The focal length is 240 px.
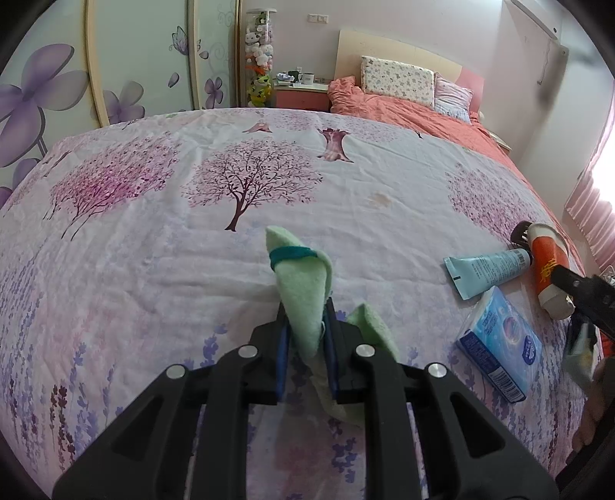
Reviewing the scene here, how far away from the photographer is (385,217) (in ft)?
0.61

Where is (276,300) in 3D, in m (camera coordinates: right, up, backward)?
(-0.017, -0.028, -0.131)

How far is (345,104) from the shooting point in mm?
1200

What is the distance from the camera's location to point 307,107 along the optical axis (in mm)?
1617

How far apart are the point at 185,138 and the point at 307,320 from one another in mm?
290

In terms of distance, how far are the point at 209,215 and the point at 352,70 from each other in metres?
2.07

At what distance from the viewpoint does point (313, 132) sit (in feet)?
0.93

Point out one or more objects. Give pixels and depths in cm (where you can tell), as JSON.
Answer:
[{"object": "light blue tube", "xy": [486, 267], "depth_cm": 14.4}, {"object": "blue tissue pack", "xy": [500, 350]}, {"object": "sheet", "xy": [192, 250], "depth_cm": 14.7}, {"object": "pale green cloth", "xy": [302, 285], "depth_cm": 10.1}]

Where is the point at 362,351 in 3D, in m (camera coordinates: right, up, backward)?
(0.020, -0.035, -0.075)

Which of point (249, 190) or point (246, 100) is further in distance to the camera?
point (246, 100)

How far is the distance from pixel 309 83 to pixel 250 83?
0.53 m

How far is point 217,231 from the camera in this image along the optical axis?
160 millimetres

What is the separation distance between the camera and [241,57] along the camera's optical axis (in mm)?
1474

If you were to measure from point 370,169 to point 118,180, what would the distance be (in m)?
0.28

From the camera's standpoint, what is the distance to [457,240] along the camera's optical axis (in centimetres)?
17.9

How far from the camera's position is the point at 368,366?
0.230 feet

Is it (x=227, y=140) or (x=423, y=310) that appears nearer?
(x=423, y=310)

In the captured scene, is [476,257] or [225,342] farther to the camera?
[476,257]
